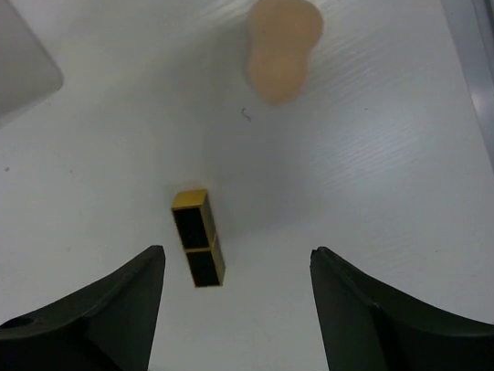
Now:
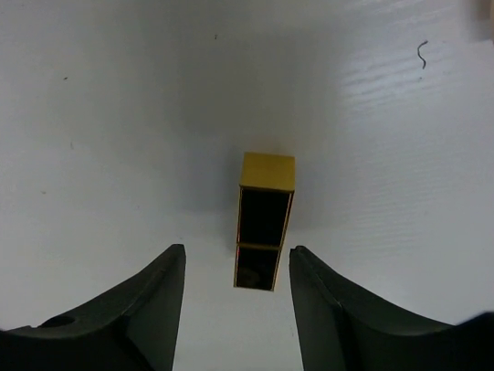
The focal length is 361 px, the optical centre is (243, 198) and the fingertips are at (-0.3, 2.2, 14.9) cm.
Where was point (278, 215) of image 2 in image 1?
[199, 223]
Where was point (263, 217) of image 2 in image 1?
[191, 227]
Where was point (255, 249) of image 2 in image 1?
[195, 252]
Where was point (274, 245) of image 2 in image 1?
[206, 247]
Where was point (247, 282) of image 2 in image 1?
[203, 281]
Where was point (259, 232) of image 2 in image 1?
[194, 239]
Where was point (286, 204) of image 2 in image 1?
[200, 214]
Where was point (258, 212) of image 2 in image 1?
[188, 224]
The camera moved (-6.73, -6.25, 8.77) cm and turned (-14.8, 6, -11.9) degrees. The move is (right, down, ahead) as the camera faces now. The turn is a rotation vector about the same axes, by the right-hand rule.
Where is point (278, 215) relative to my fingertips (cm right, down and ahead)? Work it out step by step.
Match in image 1: (199, 223)
Lens distortion: small
With the camera's turn undone = (199, 223) rotated by (14.8, -6, 11.9) degrees = (164, 115)
Shift in x = 164 - 278 = -114 px
Pixels from centre = 164 - 243 = -79 px
Depth = (focal length * move right - pixels from centre * move ahead) / shift = (361 * (-6.73) - (-79) * 8.77) / (-114) = (-2429.53 - (-692.83)) / (-114) = -1736.7 / (-114) = 15.2 cm
Right of the camera = (x - centre x) * depth / focal length = (278 - 243) * 15.2 / 361 = 1.5 cm
Down from the camera = (y - centre y) * depth / focal length = (215 - 198) * 15.2 / 361 = 0.7 cm
Offset = (right, down, depth) - fingertips = (1.5, 0.7, 15.2) - (-0.3, 2.2, 14.9) = (1.8, -1.5, 0.3) cm
Would the fingertips close on that exact spot? maybe
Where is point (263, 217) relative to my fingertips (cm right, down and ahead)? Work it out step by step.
Match in image 1: (191, 227)
Lens distortion: small
With the camera's turn undone = (191, 227) rotated by (14.8, -6, 11.9) degrees = (155, 117)
Shift in x = 155 - 263 = -108 px
Pixels from centre = 155 - 243 = -88 px
Depth = (focal length * move right - pixels from centre * move ahead) / shift = (361 * (-6.73) - (-88) * 8.77) / (-108) = (-2429.53 - (-771.76)) / (-108) = -1657.77 / (-108) = 15.3 cm
Right of the camera = (x - centre x) * depth / focal length = (263 - 243) * 15.3 / 361 = 0.8 cm
Down from the camera = (y - centre y) * depth / focal length = (217 - 198) * 15.3 / 361 = 0.8 cm
Offset = (right, down, depth) - fingertips = (0.8, 0.8, 15.3) - (-0.3, 2.2, 14.9) = (1.1, -1.4, 0.4) cm
Would the fingertips close on that exact spot? maybe
